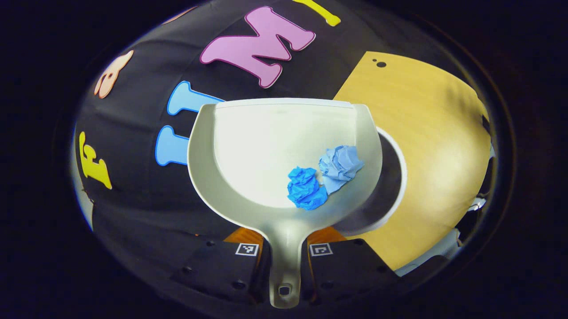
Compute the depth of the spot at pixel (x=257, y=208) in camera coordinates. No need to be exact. Estimated at 13 cm.
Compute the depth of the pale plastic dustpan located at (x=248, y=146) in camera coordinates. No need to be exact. Estimated at 14 cm.
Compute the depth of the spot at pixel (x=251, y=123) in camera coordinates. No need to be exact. Estimated at 14 cm.
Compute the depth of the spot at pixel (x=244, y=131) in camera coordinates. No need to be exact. Estimated at 14 cm.
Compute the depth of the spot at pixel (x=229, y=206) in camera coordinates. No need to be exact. Estimated at 11 cm.
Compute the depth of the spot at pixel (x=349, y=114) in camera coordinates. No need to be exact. Estimated at 14 cm.
